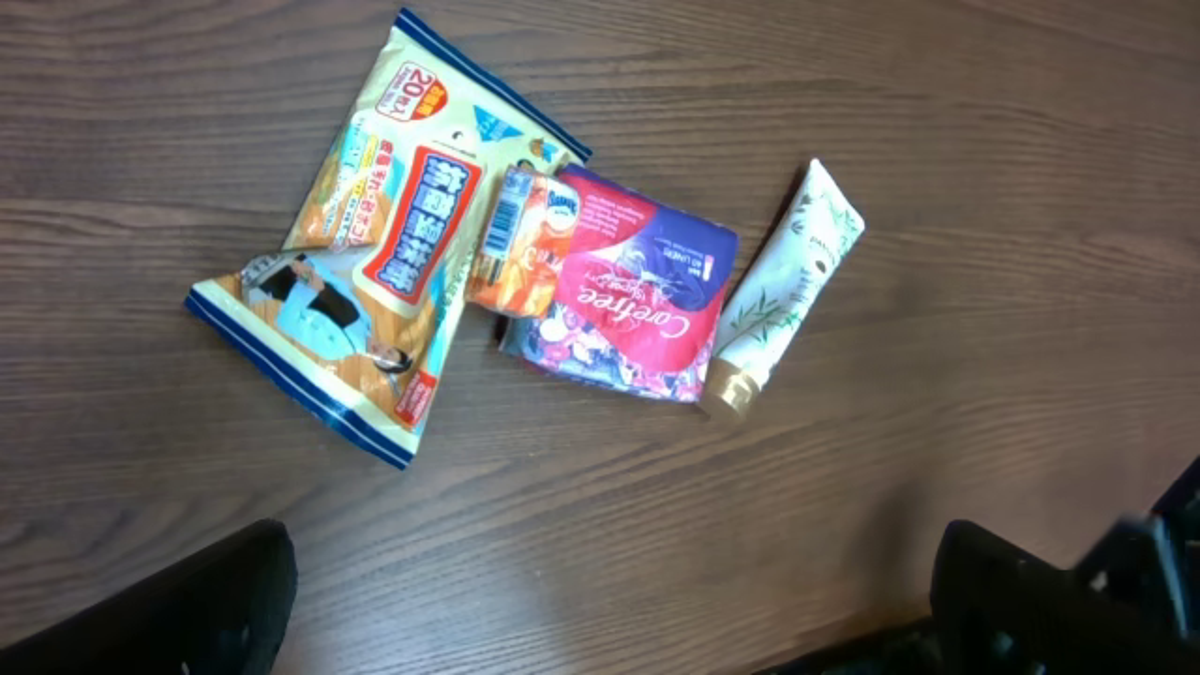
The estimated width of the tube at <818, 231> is 5.2 centimeters.
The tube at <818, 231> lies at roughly 46.5 centimeters from the camera.
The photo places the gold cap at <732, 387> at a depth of 41.7 centimeters.
